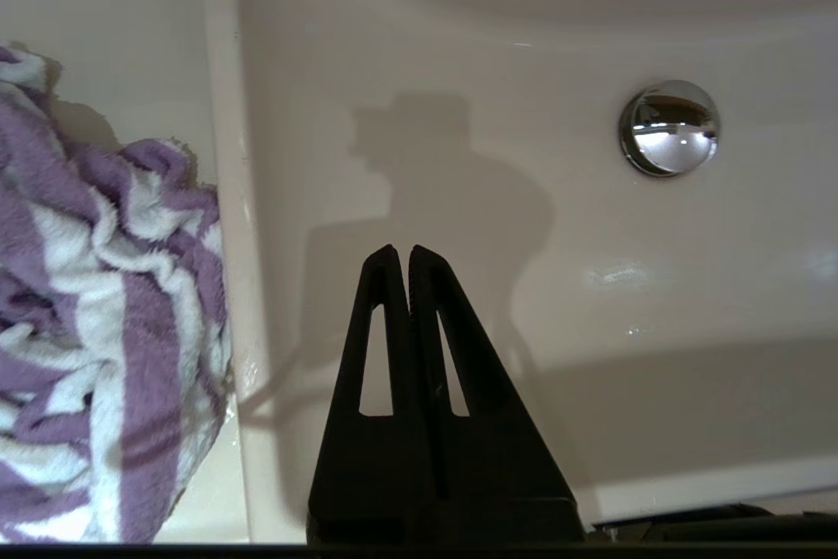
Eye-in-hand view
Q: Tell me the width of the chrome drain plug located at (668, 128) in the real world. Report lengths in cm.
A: Close to 6.8 cm.
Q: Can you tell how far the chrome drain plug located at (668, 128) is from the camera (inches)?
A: Looks like 13.1 in.
